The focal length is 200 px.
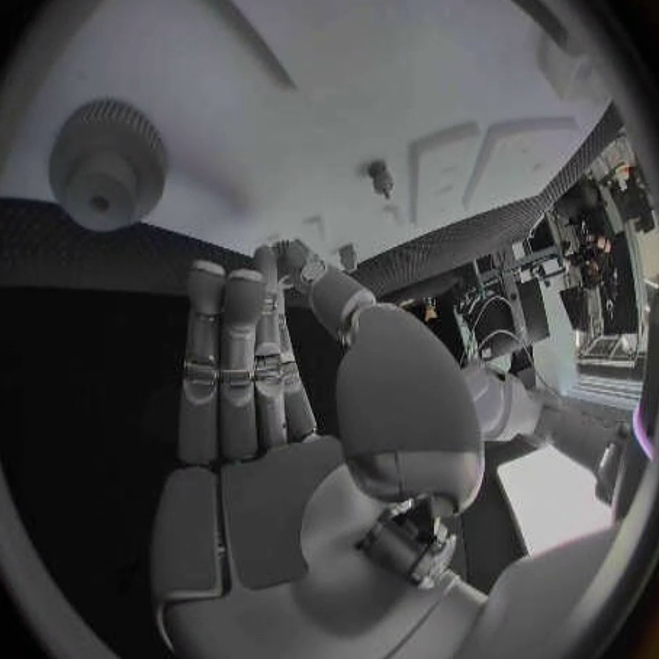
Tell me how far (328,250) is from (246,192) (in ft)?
0.43

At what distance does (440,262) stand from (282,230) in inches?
17.71

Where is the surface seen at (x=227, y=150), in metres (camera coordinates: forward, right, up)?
(0.075, -0.051, 0.074)

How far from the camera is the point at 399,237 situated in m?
0.24

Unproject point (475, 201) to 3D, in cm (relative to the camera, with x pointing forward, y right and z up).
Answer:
(17.7, 17.5, 12.1)

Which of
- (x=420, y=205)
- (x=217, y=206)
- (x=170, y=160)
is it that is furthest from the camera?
(x=420, y=205)

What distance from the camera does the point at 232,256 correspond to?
178mm

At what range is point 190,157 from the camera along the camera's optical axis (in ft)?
0.23

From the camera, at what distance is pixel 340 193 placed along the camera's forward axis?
0.14m

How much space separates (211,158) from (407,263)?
39.6 centimetres

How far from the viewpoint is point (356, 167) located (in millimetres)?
115

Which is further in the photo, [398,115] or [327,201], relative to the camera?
[327,201]

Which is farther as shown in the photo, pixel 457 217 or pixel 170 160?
pixel 457 217

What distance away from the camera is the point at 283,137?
81 millimetres

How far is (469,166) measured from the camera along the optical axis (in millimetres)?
118

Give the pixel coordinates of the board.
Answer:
(412, 66)

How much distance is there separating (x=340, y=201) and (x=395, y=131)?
0.07 meters

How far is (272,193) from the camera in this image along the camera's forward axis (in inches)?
4.65
